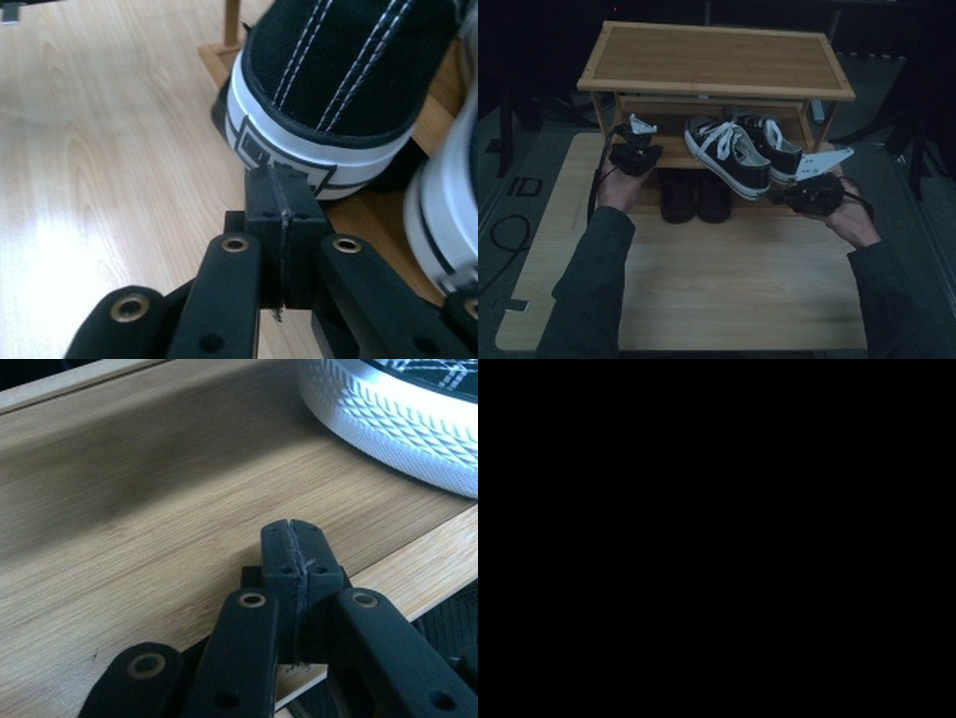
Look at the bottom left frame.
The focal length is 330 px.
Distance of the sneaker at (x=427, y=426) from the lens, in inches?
I'd say 4.3 in.
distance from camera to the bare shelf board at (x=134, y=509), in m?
It's 0.140 m away.
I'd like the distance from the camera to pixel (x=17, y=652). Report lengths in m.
About 0.109 m.
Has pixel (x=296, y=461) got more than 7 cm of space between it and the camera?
Yes
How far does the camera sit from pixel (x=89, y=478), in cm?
Roughly 15.6 cm from the viewpoint.
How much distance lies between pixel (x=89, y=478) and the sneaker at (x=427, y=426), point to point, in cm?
Best guess: 14.5 cm.
